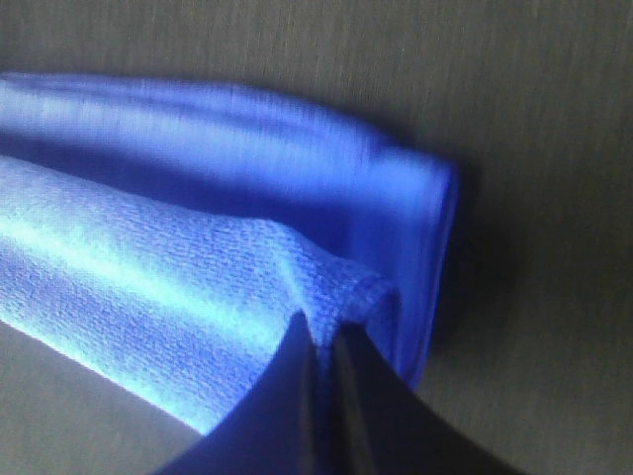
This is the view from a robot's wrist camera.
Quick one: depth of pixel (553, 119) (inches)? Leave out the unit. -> 5.7
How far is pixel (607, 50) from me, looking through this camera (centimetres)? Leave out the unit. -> 13.6
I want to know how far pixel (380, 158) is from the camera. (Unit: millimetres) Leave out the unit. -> 165
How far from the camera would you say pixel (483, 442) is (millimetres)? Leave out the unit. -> 162
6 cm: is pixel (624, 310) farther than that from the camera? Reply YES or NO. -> YES
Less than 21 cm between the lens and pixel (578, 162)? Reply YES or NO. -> YES
